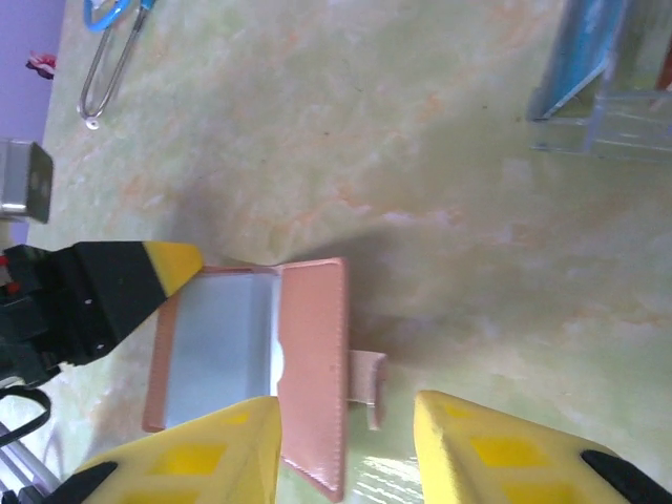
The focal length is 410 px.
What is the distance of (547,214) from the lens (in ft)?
0.541

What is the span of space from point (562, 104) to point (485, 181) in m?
0.044

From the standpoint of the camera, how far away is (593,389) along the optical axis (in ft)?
0.487

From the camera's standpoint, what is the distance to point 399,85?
0.704 ft

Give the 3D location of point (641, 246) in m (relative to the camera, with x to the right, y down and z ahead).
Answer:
(0.109, -0.002, 0.145)

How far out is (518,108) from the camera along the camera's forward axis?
177mm

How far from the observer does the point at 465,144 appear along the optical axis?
0.189 meters

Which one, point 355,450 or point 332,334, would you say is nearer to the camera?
point 332,334

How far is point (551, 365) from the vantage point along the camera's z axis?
15.7cm

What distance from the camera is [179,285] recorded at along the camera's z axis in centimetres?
24.4

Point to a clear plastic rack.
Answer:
(593,137)

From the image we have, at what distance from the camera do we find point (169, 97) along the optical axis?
0.352 meters

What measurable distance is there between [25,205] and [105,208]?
19.7 cm

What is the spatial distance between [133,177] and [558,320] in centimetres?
35.9

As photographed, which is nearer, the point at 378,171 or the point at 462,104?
the point at 462,104

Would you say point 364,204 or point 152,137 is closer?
point 364,204

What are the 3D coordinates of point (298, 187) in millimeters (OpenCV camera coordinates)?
(-24, -40, 248)

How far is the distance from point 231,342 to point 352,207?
0.353ft
